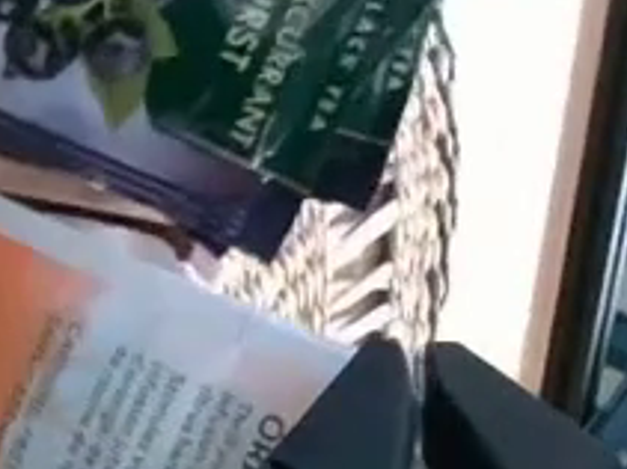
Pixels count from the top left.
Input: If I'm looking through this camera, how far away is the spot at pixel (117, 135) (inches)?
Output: 5.4 inches
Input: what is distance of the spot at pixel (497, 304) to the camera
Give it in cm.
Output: 39.7 centimeters
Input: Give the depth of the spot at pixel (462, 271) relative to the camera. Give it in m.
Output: 0.365 meters
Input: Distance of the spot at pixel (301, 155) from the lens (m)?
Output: 0.145 meters
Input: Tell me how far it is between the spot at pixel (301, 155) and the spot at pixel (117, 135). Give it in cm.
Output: 2.7 centimeters
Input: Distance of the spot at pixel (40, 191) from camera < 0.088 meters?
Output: no
